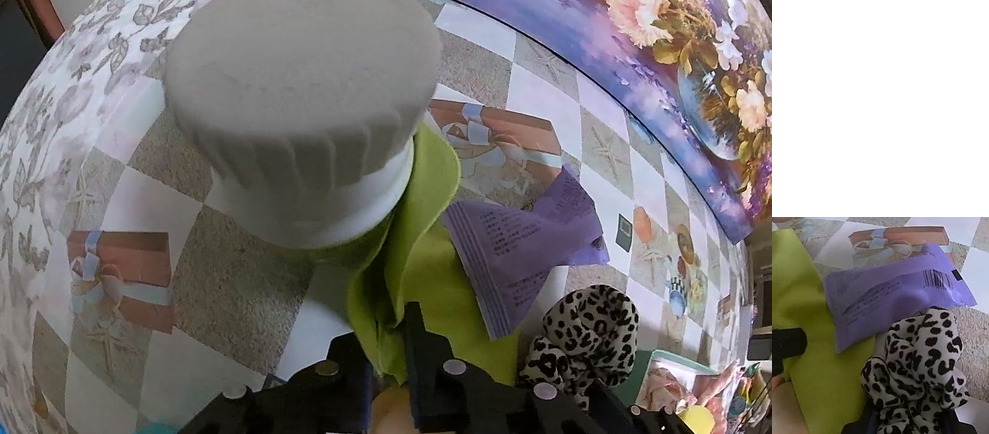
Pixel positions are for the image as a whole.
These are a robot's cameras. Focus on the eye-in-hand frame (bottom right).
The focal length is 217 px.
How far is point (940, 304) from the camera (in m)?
0.123
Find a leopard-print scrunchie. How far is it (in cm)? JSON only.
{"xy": [917, 381], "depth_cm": 10.3}
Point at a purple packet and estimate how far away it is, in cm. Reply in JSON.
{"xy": [892, 293], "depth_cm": 12.0}
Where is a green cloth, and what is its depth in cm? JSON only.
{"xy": [797, 308], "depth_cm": 12.2}
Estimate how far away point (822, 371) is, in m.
0.121
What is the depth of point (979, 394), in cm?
13.0
